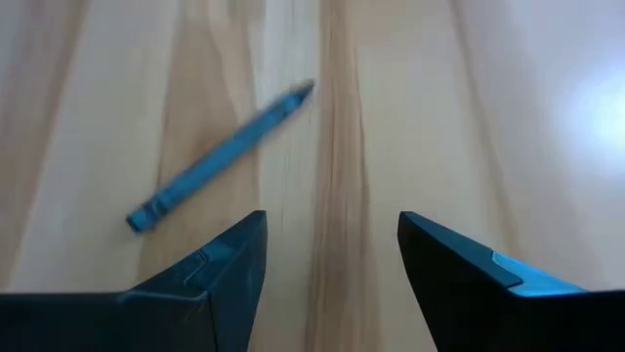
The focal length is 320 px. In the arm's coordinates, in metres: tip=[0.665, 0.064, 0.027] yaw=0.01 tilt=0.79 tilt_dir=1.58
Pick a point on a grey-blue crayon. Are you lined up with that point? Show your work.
Grey-blue crayon: at (218, 159)
Where the gripper would land if lowered vertically: (340, 232)
Error right in the picture: about -0.044 m
Error up in the picture: about 0.024 m
Picture right, in the arm's axes = (cos(yaw), sin(yaw)) = (cos(0.01), sin(0.01)) = (1.000, 0.010)
Picture up, in the arm's axes = (-sin(yaw), cos(yaw)) = (-0.010, 1.000)
Move = error right * picture right + error up * picture up = -0.044 * (1.000, 0.010) + 0.024 * (-0.010, 1.000) = (-0.044, 0.024) m
New position = tip + move = (0.665, 0.064) + (-0.044, 0.024) = (0.621, 0.088) m
Length of the move = sqrt((-0.044)^2 + 0.024^2) = 0.050 m
Lined up (within 0.02 m)? 0.050 >= 0.02, so no
